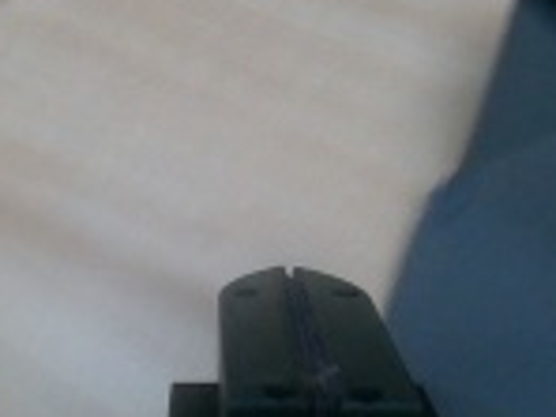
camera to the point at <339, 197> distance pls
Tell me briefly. 6.7 inches, roughly.
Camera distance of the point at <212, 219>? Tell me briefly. It's roughly 6.4 inches from the lens.
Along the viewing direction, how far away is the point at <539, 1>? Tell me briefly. Somewhere near 6.8 inches.
